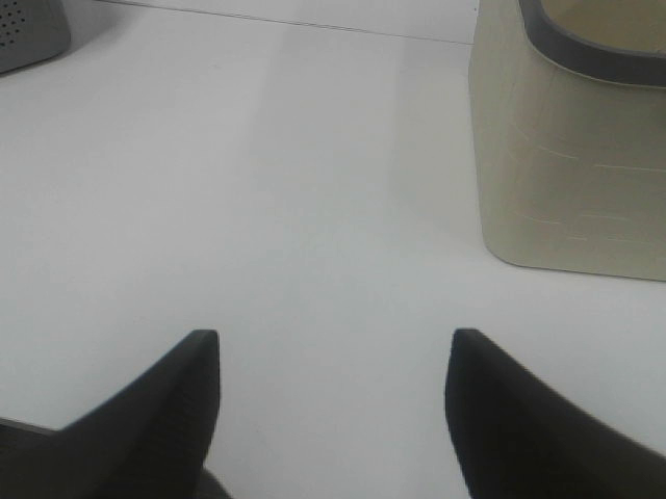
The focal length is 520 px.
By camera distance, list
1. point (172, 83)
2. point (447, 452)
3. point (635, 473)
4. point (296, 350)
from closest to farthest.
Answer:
point (635, 473)
point (447, 452)
point (296, 350)
point (172, 83)

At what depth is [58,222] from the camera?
0.468 metres

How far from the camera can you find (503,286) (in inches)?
17.05

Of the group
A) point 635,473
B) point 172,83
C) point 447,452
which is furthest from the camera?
point 172,83

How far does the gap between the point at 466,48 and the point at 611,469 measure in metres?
0.677

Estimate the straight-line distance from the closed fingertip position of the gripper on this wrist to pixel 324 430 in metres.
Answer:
0.254

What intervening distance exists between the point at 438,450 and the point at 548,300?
0.519 feet

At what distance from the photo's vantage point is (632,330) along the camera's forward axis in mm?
407

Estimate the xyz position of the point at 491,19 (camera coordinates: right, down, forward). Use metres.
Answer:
(0.142, -0.191, 0.471)

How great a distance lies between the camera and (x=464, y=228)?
1.556ft

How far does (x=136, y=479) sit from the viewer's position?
7.2 centimetres

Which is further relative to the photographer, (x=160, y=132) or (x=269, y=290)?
(x=160, y=132)

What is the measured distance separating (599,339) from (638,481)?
0.380 m

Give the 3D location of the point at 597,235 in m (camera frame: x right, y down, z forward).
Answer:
(0.201, 0.003, 0.398)

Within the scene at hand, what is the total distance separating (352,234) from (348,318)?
0.088 m

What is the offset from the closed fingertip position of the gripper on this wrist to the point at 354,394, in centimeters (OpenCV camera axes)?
(1.5, 8.4, 24.9)

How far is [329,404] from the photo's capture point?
0.364 m

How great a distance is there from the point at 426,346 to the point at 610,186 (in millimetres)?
171

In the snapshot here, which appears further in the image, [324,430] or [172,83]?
[172,83]

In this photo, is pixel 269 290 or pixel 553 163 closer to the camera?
pixel 553 163

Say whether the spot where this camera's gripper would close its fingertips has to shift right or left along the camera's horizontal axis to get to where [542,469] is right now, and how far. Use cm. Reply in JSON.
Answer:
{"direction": "right", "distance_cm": 3.0}

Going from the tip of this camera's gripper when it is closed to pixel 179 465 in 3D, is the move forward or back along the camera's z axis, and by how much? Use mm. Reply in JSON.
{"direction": "back", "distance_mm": 28}

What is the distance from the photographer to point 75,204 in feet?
1.583

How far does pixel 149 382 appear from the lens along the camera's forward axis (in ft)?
0.298

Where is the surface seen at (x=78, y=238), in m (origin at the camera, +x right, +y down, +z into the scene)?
(-0.221, 0.006, 0.457)

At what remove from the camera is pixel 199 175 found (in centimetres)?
51.1

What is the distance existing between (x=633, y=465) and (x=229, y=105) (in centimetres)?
56.7
